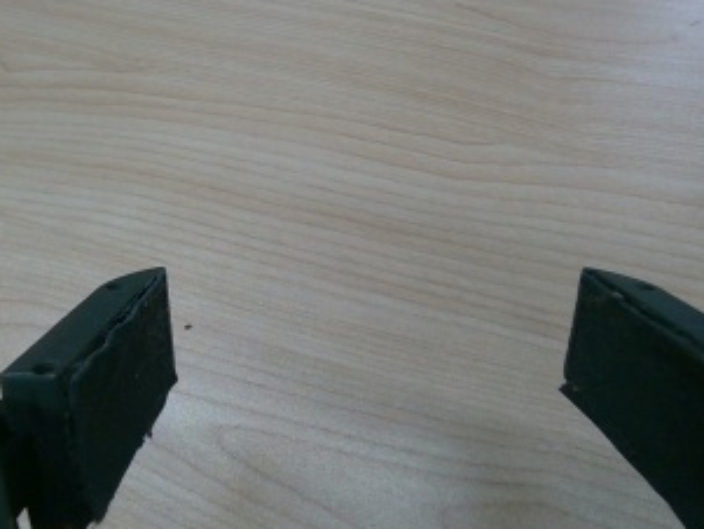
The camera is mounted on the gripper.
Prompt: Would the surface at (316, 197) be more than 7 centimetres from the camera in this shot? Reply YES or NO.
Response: YES

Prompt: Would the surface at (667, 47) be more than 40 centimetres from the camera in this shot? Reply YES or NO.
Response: NO

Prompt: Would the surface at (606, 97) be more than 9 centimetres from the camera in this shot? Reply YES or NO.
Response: YES

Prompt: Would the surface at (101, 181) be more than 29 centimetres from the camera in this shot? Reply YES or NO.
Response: NO

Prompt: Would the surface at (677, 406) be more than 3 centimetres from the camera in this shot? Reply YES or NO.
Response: YES

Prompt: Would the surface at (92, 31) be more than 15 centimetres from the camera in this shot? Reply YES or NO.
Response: YES

